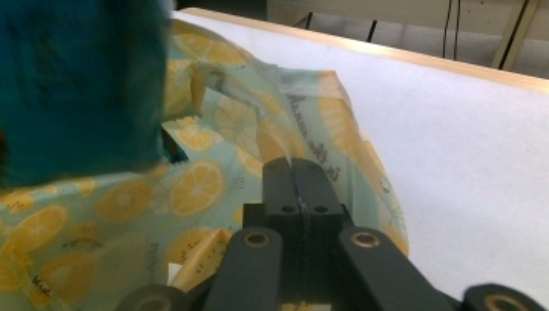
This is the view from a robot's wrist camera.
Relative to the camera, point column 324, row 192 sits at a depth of 9.2 cm.
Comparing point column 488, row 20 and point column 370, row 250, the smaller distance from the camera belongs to point column 370, row 250.
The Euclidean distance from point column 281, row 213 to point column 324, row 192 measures 1.6 cm.
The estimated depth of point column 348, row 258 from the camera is 6.5 cm.
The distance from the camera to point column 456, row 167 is 25.7 cm.
